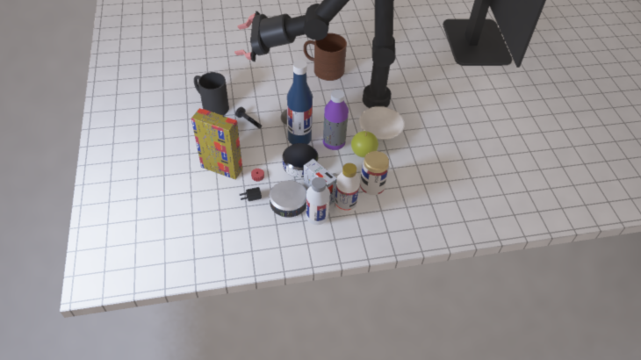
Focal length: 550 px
How far does the monitor at x=510, y=7 sit from pixel x=26, y=353?
1) 17 feet
2) 10 feet
3) 6 feet
Answer:
3
Give me the range from the camera to the can at x=298, y=158.
1) 10 feet
2) 15 feet
3) 4 feet
4) 7 feet
Answer:
3
Would the monitor at x=510, y=7 be more than 6.2 feet from the camera in this shot?
1) No
2) Yes
Answer:
1
Which lies at the greater depth: pixel x=26, y=353 or the bottle at x=318, y=202?
1) the bottle at x=318, y=202
2) pixel x=26, y=353
Answer:
2
What's the distance to pixel x=302, y=296 from the camera position?
1) 10 feet
2) 6 feet
Answer:
2
